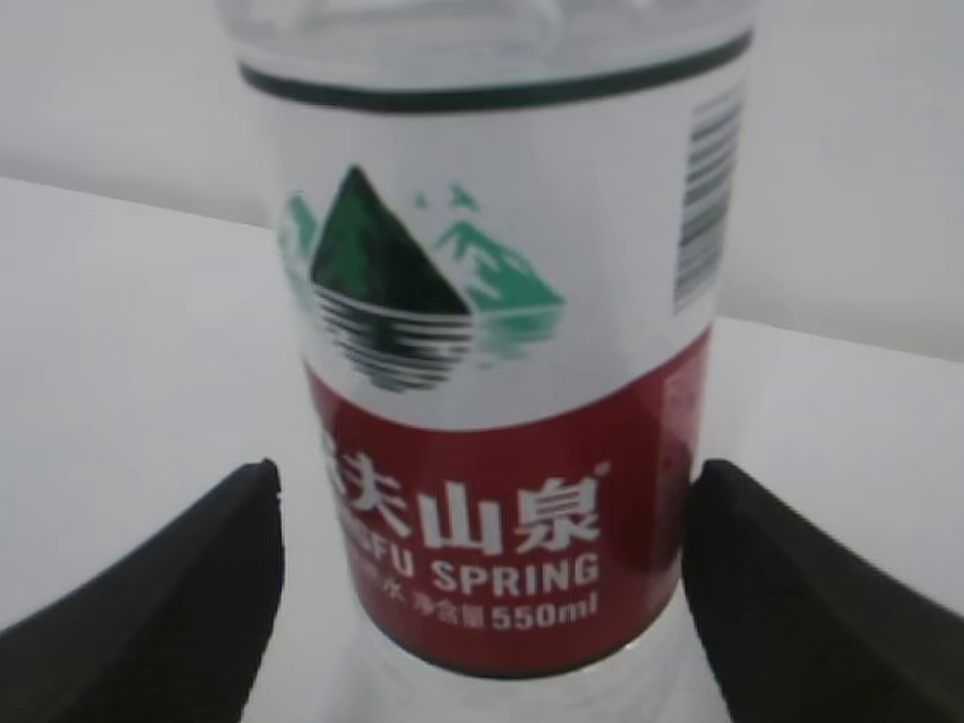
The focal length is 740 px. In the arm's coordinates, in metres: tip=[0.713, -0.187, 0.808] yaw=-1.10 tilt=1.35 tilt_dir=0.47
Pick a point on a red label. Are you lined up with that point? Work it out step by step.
Red label: at (482, 544)
Going straight down, the gripper lands at: (486, 677)
Gap right in the image ≈ 0.001 m
Gap up in the image ≈ -0.018 m (measured in the arm's xy plane; from this camera angle, the point appears above the landing spot)
Image right, in the arm's axes = (cos(yaw), sin(yaw)) = (cos(-1.10), sin(-1.10)) = (0.454, -0.891)
Image up, in the arm's axes = (-sin(yaw), cos(yaw)) = (0.891, 0.454)
Move = gap right × image right + gap up × image up = 0.001 × (0.454, -0.891) + (-0.018) × (0.891, 0.454) = (-0.016, -0.009) m
New position = tip + move = (0.713, -0.187) + (-0.016, -0.009) = (0.697, -0.196) m
Length of the move = √((-0.016)² + (-0.009)²) = 0.018 m
Lined up (within 0.02 m)? 0.018 < 0.02, so yes
